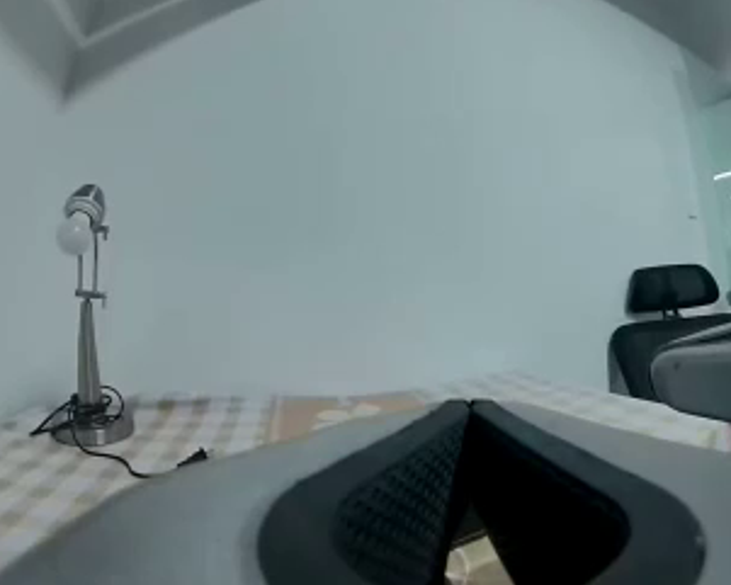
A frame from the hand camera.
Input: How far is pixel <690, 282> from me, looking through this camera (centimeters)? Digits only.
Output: 101.6
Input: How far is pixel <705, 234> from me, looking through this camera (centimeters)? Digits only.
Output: 126.1
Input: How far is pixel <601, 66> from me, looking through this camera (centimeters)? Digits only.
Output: 114.0
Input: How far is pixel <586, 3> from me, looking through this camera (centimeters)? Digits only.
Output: 114.3
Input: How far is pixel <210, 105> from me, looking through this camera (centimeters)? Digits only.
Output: 85.4
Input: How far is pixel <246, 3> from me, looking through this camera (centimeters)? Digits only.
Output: 86.2
